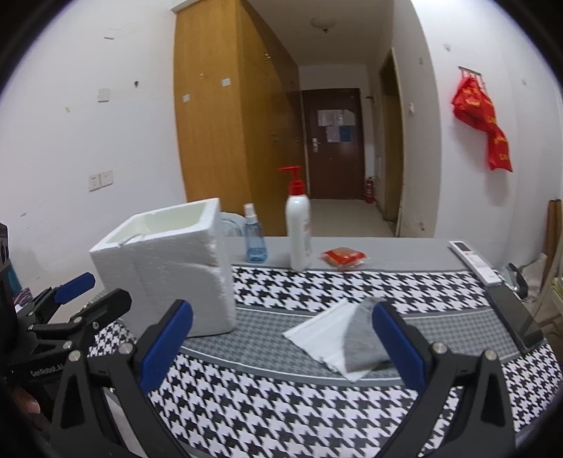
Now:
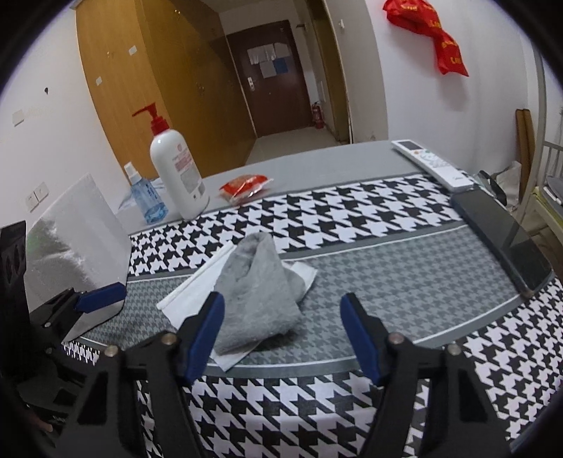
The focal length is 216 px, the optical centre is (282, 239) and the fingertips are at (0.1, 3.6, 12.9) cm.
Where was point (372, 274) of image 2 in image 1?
[437, 332]
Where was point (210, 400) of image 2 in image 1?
[341, 402]
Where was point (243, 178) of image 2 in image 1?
[346, 251]
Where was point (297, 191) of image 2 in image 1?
[386, 271]
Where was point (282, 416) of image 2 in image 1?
[392, 408]
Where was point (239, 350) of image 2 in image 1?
[362, 369]
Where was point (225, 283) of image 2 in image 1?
[357, 325]
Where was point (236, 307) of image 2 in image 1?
[368, 341]
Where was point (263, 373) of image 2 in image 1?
[379, 383]
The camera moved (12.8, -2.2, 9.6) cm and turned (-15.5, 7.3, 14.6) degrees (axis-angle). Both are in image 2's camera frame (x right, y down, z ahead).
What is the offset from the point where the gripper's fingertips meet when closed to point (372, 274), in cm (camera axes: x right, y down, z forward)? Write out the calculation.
In image 1: (437, 332)
Lens distortion: too large to triangulate
Depth by eye ~ 17.9 cm
Right of the camera ~ 8.1 cm
Down from the camera ~ 3.1 cm
Offset = (right, down, depth) - fingertips = (8.1, 3.1, 17.9) - (0.1, 3.6, 12.9) = (8.0, -0.5, 5.0) cm
If I closed now, would that point be between the fingertips? no
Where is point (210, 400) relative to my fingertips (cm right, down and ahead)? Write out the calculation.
In image 1: (341, 402)
Lens distortion: too large to triangulate
Depth by eye ~ 12.5 cm
Right of the camera ~ -5.5 cm
Down from the camera ~ 12.3 cm
Offset = (right, down, depth) - fingertips = (-5.5, 12.3, 12.5) - (0.1, 3.6, 12.9) = (-5.6, 8.7, -0.4) cm
If I closed now, would that point be between the fingertips? no
